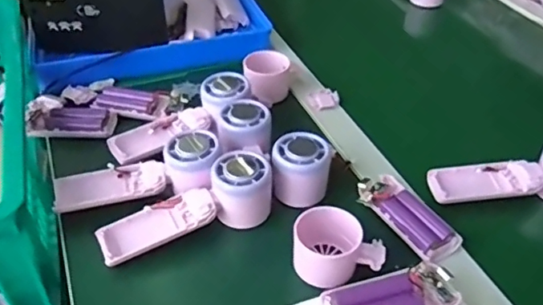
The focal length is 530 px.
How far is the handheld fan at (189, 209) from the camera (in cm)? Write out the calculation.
Edges: (96, 238), (271, 180)
Actual size ≈ 17.1 cm
Size in pixels = √((271 - 96)² + (238 - 180)²) = 184 px
Distance from the camera = focal length · actual size / size in pixels = 530 · 17.1 / 184 = 49.3 cm
